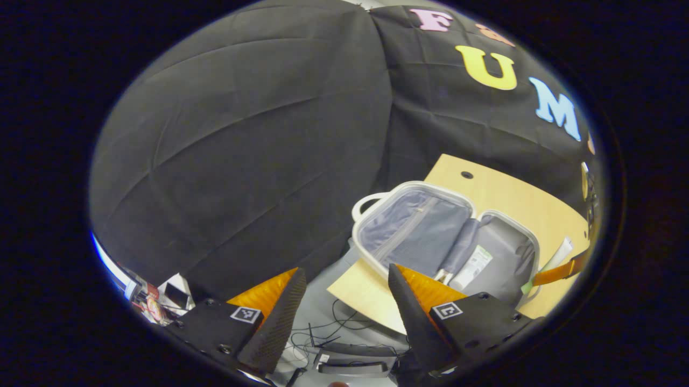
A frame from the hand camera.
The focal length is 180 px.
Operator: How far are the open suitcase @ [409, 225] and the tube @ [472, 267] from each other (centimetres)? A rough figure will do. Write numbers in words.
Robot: Twenty centimetres.
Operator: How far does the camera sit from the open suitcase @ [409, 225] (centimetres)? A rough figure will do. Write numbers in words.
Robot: Thirty-nine centimetres.
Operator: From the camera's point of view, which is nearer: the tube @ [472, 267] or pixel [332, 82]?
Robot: The tube @ [472, 267].
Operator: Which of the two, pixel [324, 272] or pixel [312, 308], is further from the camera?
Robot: Pixel [324, 272].
